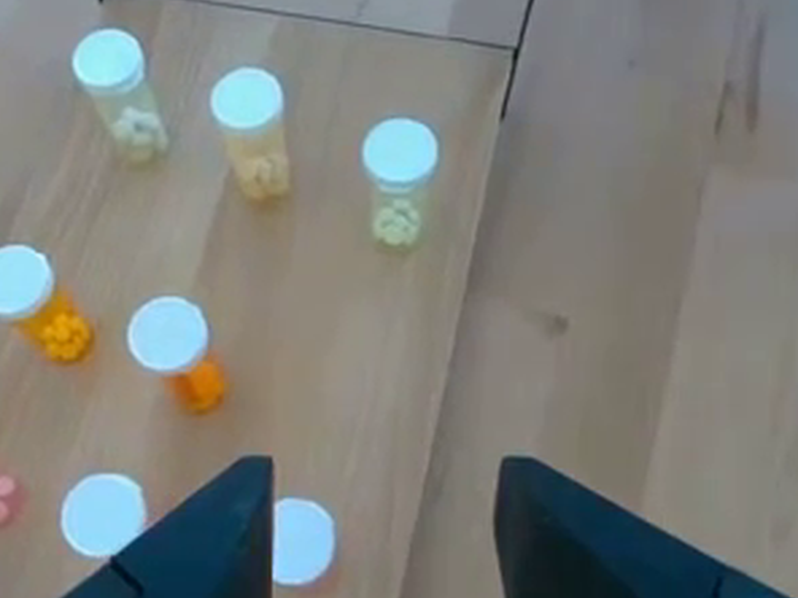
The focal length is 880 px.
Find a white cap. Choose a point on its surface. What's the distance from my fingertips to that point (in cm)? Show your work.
Where the fingertips would meet: pixel (382, 510), depth ≈ 11.0 cm
White cap: pixel (106, 513), depth ≈ 27.8 cm
Ahead = object depth − fingertip depth = 27.8 − 11.0 = 16.8 cm
Right of the fingertips ≈ -7.2 cm
Down from the fingertips ≈ 3.0 cm
Straight-line distance = √(ahead² + right² + down²) = √(16.8² + (-7.2)² + 3.0²) = 18.5 cm
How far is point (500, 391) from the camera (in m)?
0.390
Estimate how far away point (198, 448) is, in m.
0.346
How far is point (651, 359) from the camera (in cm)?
39.0
